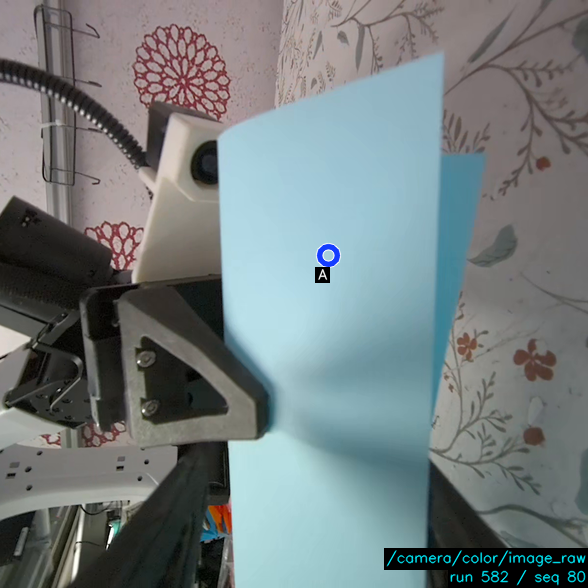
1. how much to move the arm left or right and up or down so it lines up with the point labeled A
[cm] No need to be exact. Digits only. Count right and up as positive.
1, 6
